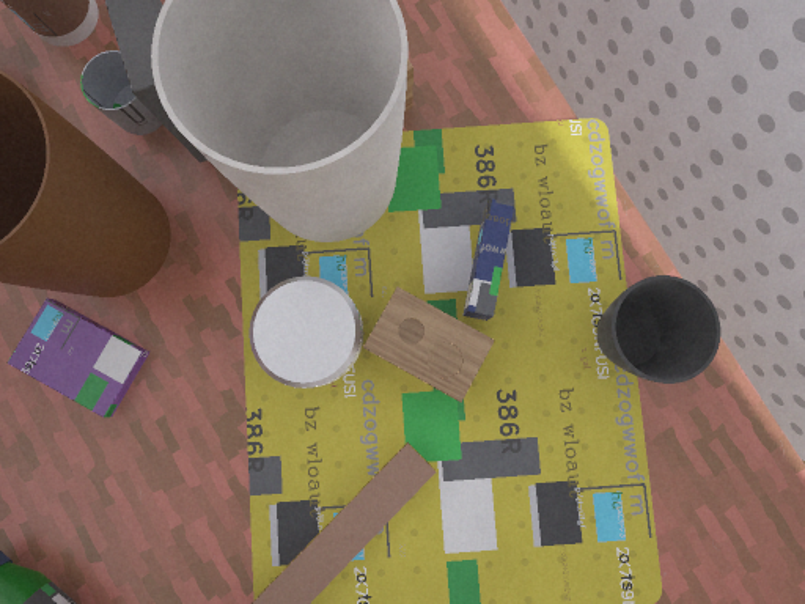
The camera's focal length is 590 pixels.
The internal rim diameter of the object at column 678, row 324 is 3 in.
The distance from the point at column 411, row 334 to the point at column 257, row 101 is 8 in.
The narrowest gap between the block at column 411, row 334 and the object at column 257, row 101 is 2 in.
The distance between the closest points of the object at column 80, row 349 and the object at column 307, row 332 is 3 in.
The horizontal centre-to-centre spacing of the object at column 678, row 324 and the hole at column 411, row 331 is 7 in.
